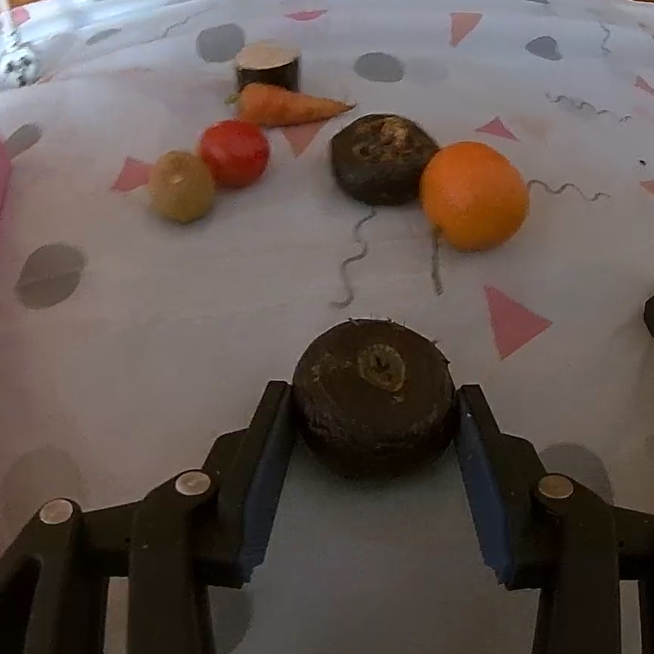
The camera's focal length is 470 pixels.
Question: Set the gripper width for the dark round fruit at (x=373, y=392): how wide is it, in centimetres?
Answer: 3.8 centimetres.

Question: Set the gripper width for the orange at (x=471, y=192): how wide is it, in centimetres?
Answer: 3.9 centimetres.

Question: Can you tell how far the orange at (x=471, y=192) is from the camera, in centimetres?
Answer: 15.4 centimetres.

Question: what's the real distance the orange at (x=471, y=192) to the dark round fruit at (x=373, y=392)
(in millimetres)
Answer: 80 millimetres.

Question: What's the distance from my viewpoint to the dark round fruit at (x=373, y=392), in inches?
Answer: 4.2 inches.

